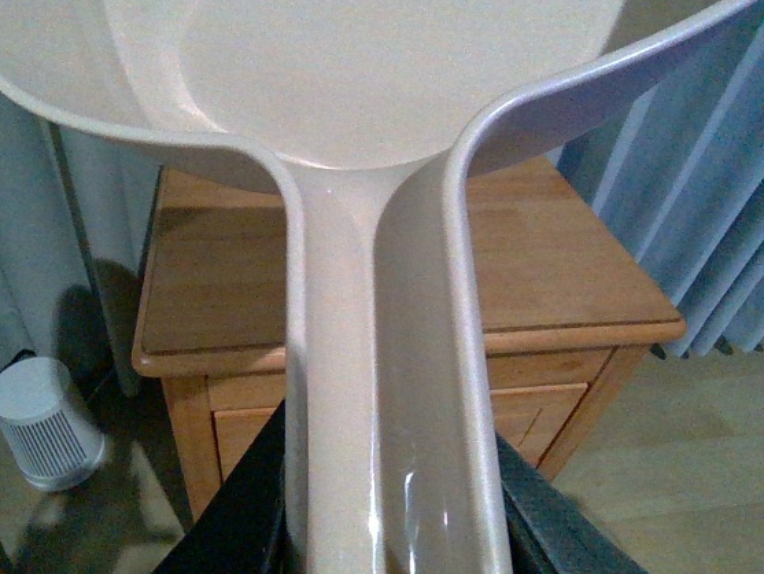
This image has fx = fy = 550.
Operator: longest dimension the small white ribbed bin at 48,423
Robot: 206mm
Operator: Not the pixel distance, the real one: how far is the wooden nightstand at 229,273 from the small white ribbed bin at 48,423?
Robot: 416mm
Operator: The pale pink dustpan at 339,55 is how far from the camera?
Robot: 171mm
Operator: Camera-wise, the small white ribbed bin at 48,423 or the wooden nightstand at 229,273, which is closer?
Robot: the wooden nightstand
